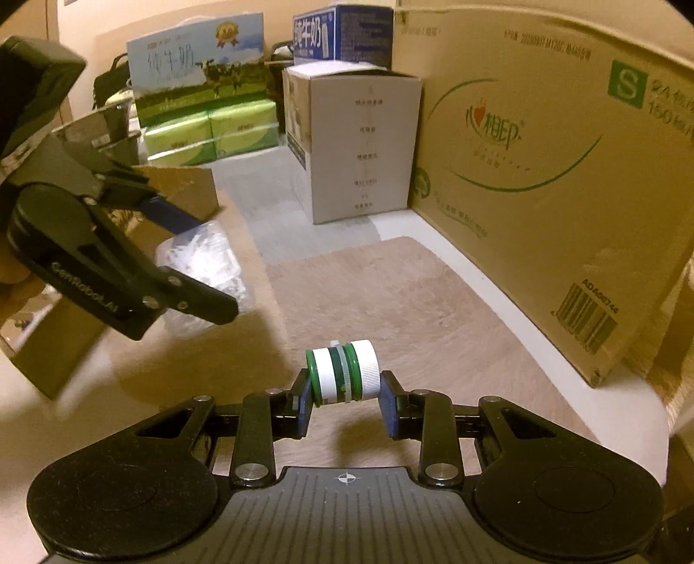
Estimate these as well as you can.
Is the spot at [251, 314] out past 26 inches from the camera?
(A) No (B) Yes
A
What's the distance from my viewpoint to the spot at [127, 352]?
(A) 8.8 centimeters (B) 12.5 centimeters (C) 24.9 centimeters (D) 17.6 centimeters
C
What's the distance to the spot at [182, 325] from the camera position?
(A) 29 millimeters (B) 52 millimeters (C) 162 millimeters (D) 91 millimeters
C
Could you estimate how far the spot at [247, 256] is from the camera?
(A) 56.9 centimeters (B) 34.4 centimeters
B
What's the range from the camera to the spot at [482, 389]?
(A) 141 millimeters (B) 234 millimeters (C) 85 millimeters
B
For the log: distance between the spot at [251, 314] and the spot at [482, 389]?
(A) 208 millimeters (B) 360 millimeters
A
